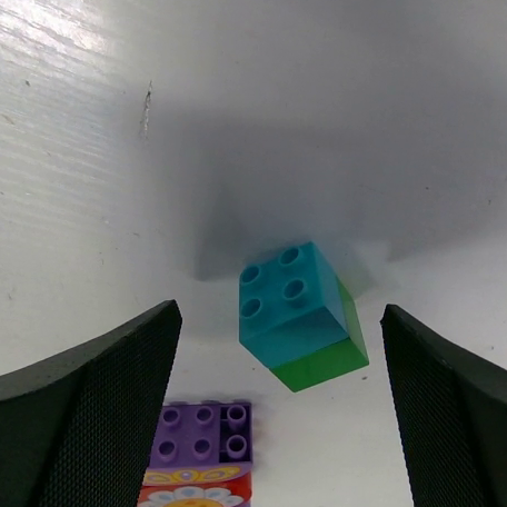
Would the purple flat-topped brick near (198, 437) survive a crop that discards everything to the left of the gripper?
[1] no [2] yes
[1] no
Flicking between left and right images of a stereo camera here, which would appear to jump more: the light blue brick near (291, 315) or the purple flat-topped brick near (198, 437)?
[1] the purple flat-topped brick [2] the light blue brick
[2] the light blue brick
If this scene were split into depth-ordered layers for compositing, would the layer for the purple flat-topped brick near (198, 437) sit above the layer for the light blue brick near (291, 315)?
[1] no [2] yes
[1] no
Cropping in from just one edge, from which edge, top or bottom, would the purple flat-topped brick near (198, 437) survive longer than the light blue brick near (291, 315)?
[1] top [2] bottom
[1] top
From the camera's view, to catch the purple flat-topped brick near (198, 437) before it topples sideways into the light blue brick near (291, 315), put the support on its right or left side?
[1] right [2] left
[1] right
